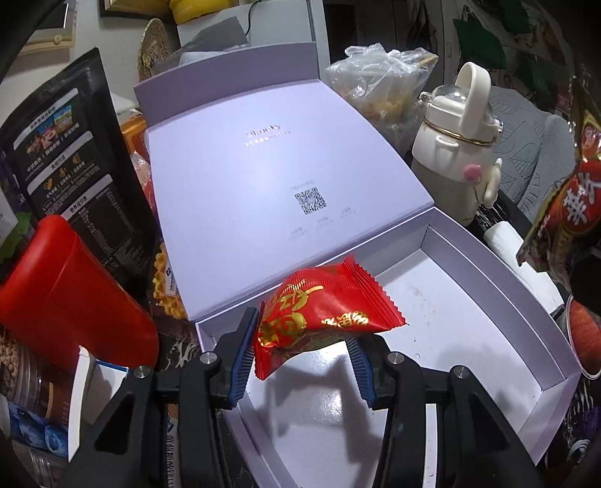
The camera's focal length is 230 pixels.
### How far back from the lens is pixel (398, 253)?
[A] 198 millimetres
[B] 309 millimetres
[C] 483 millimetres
A

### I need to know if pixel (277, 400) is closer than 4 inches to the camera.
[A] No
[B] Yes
A

